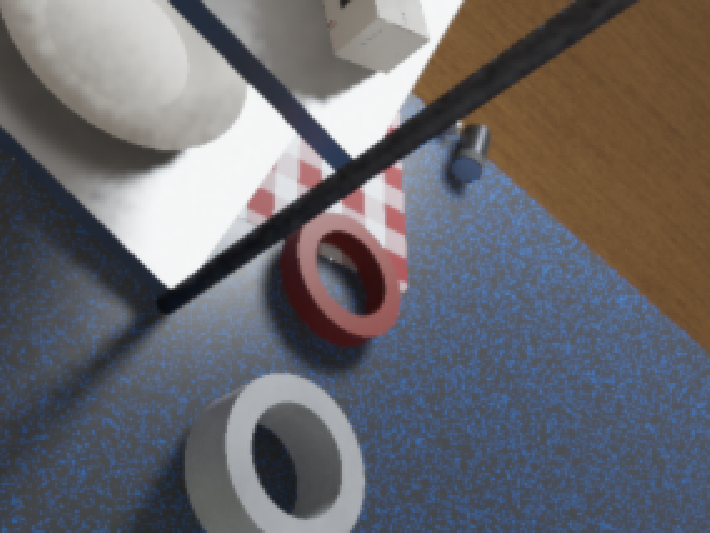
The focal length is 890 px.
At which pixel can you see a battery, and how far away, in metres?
(471, 153), 0.932 metres

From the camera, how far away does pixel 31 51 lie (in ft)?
1.92

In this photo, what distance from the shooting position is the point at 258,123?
74.5 centimetres

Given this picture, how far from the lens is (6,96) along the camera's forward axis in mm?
578

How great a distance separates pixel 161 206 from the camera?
63.5 cm

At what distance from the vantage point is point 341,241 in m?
0.77

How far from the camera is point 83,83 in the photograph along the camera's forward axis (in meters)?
0.62

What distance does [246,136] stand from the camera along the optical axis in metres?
0.73
